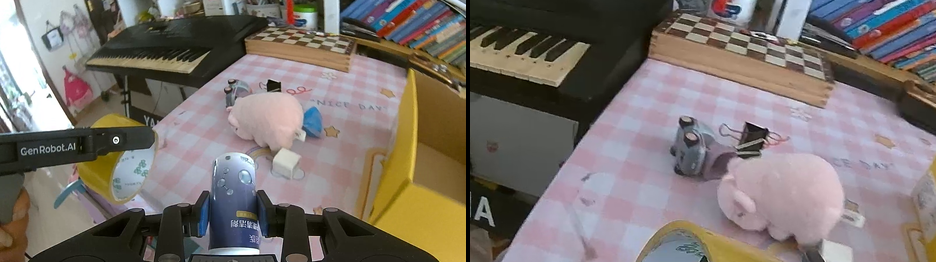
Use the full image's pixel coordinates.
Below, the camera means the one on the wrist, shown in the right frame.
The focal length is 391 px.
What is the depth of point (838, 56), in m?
0.71
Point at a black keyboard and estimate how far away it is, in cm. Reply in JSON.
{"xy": [489, 12], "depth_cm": 47.8}
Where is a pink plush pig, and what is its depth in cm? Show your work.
Pixel: (783, 196)
Endpoints: (721, 179), (844, 209)
Size in the image = √((844 - 721)² + (209 - 179)²) = 127 px
Real size ≈ 10.9 cm
Depth = focal length × real size / size in the image = 391 × 10.9 / 127 = 33.6 cm
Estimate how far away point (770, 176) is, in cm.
31.9
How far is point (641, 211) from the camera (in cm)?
32.6
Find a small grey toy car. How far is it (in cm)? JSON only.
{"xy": [692, 150], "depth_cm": 36.1}
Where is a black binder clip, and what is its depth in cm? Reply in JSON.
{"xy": [752, 140], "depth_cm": 41.2}
